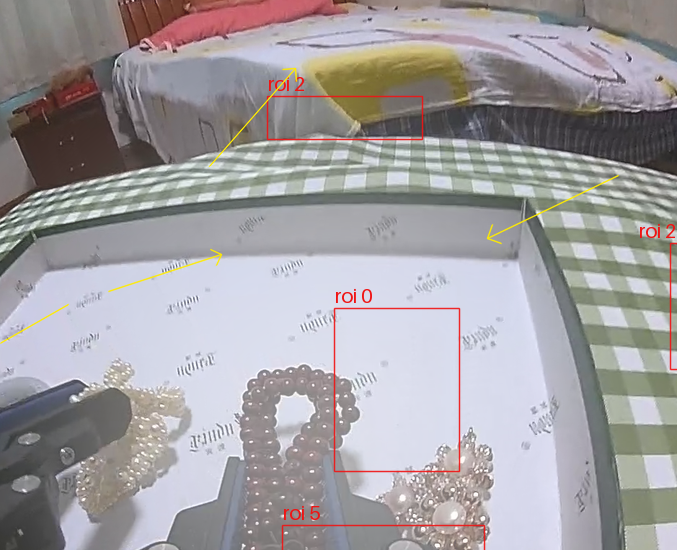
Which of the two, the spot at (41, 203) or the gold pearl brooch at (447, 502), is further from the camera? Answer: the spot at (41, 203)
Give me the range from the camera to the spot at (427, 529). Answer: around 104 mm
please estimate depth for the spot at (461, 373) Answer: around 169 mm
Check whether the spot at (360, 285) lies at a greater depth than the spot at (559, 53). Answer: no
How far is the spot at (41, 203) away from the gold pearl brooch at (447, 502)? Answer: around 613 mm
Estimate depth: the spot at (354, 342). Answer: around 189 mm
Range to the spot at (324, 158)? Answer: around 396 mm
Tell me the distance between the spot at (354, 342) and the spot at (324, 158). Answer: around 248 mm
